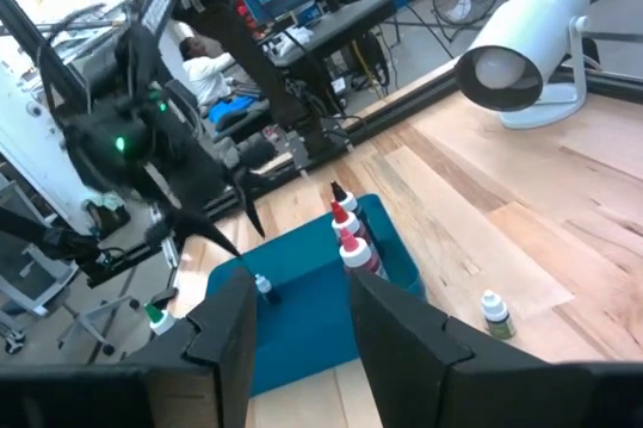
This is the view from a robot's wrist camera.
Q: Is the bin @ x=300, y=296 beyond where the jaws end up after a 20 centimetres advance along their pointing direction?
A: Yes.
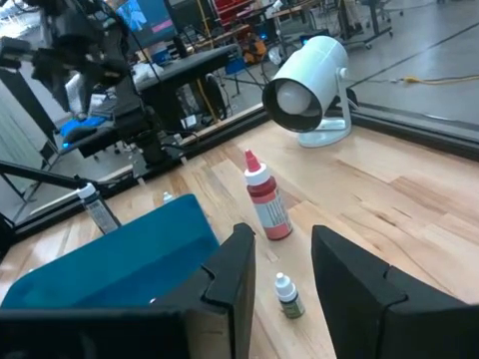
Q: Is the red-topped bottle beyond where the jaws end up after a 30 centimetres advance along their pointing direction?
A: No.
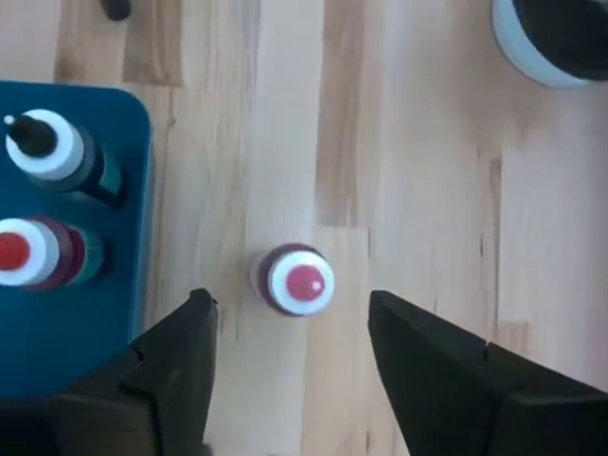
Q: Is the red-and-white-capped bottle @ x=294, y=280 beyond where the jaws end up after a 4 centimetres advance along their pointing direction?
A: Yes.
